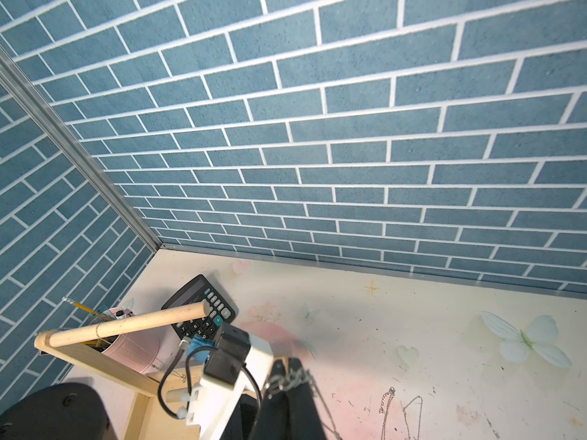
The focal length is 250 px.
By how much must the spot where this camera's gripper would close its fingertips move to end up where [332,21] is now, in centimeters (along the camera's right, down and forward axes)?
(5.1, -27.6, 21.3)

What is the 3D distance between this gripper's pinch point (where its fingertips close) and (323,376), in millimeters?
418

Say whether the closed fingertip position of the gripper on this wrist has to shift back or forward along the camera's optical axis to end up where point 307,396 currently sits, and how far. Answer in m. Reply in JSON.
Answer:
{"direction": "back", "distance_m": 0.020}

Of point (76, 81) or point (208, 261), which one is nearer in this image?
point (76, 81)

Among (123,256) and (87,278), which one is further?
(123,256)

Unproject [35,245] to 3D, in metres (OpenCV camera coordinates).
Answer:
(-0.587, 0.055, 0.529)

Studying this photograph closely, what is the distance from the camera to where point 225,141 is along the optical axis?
467mm

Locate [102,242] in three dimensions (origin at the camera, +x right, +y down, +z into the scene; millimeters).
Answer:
(-537, 60, 665)

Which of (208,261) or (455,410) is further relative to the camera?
(208,261)

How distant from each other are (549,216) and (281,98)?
0.445m

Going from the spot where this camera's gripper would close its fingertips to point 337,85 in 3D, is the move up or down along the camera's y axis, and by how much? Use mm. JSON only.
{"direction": "up", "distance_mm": 227}

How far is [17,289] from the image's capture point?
0.501m

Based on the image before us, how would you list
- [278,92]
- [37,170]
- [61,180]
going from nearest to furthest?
1. [278,92]
2. [37,170]
3. [61,180]

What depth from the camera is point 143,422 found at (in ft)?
1.447

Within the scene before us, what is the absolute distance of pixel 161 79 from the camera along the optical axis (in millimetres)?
414

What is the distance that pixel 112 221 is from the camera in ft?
2.253

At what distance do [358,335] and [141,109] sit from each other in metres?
0.587

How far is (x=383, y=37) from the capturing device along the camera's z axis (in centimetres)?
30.5

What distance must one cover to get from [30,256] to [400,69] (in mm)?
791

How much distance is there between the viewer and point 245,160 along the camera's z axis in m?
0.483

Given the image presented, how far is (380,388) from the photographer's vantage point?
1.384ft

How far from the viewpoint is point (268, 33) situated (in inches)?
13.06

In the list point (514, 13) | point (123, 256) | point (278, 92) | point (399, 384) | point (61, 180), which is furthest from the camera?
point (123, 256)

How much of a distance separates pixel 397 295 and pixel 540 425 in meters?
0.248

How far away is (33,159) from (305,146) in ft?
1.987

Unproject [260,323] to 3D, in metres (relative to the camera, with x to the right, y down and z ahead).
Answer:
(-0.074, 0.214, 0.538)

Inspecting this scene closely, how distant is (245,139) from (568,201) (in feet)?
1.648
